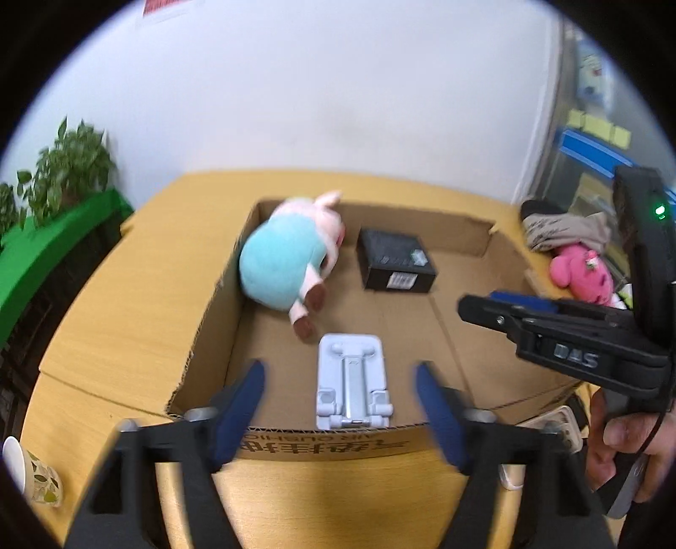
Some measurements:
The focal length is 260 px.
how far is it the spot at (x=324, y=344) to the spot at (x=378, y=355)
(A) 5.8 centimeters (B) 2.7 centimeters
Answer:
(A)
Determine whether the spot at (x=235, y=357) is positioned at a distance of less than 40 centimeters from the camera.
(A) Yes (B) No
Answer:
(A)
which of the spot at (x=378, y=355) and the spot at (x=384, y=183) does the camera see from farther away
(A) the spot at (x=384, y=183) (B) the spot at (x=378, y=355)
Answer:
(A)
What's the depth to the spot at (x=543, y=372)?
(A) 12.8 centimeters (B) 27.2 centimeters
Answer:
(B)
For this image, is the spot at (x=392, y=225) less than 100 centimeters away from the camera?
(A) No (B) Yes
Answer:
(B)
